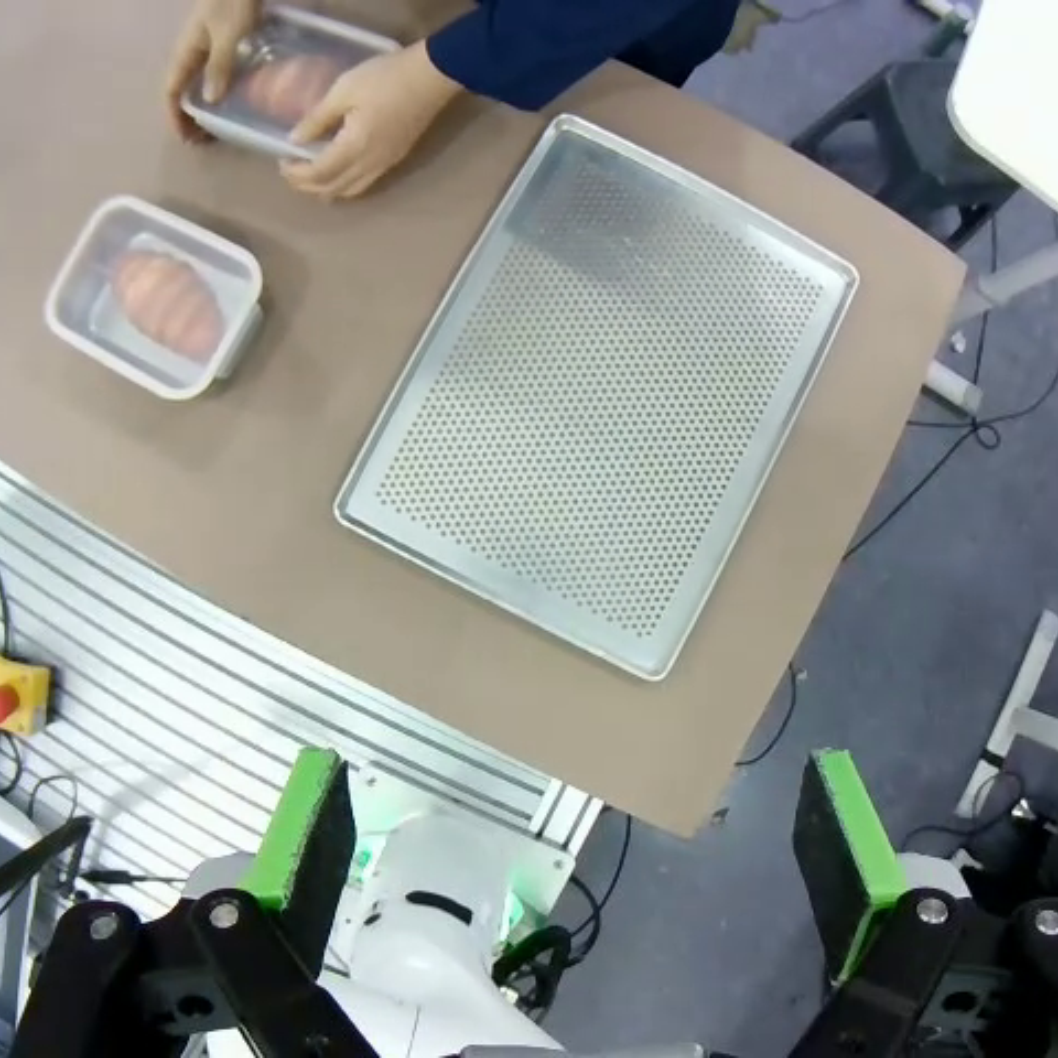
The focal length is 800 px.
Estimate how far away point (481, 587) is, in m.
0.64
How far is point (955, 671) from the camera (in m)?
1.63
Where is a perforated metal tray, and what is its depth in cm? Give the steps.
Pixel: (605, 386)
Opposite edges: (439, 308), (765, 479)
Apparent span = √((765 − 439)² + (479 − 308)²) = 368 px
True span ≈ 30.9 cm
Depth = focal length × true span / apparent span = 800 × 30.9 / 368 = 67.2 cm
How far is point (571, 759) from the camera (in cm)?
65.5
